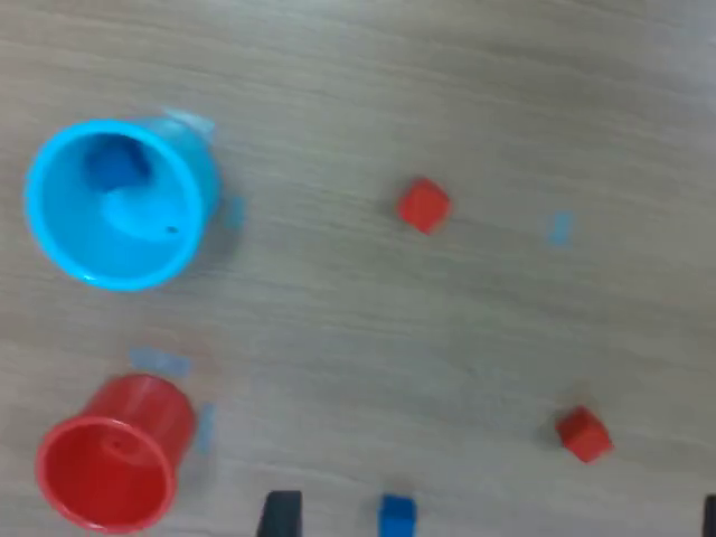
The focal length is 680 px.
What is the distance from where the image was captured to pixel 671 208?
1.455 feet

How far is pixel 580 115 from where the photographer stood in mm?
425

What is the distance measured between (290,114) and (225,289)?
0.433 ft

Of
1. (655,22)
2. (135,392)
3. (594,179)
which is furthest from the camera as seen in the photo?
(135,392)

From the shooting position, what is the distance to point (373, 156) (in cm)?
44.1

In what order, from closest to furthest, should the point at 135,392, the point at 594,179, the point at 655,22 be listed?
the point at 655,22
the point at 594,179
the point at 135,392

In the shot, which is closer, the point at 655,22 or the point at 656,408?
the point at 655,22

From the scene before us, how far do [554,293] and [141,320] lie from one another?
29.2 centimetres

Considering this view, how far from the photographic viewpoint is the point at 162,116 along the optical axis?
1.447 ft

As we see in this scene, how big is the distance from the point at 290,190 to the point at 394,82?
0.318ft

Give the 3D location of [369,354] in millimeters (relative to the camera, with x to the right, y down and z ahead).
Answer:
(9, 61, 495)

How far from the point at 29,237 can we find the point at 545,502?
16.82 inches

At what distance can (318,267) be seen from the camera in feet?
1.550

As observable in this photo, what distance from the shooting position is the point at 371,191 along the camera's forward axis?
450 millimetres

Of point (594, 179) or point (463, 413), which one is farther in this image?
point (463, 413)

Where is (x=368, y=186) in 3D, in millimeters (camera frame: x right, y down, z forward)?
(8, -56, 449)

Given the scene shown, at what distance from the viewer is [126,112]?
441 millimetres

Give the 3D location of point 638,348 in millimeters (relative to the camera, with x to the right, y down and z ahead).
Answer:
(196, 54, 481)

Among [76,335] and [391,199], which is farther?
[76,335]

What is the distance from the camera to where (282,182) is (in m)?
0.452

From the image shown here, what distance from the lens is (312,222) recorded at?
18.13 inches

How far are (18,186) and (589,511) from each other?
47.9cm

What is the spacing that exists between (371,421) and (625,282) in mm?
207
